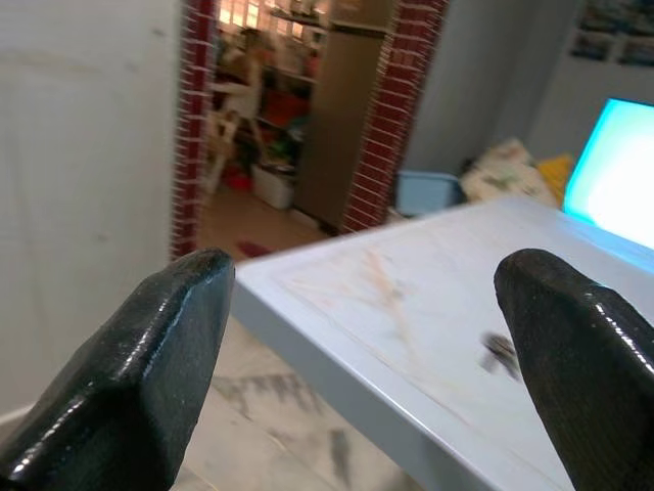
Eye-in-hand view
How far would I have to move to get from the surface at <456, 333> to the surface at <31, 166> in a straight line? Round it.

They're about 32 inches apart.

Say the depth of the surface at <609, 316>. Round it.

3 inches from the camera.

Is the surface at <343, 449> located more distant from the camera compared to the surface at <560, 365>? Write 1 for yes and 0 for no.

1

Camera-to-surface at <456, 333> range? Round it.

That's 14 inches.

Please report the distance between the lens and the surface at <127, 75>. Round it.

Close to 32 inches.

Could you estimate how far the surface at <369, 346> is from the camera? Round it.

13 inches or so.

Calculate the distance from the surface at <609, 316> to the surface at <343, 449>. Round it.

Roughly 44 inches in a straight line.

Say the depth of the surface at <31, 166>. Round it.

Estimated at 30 inches.

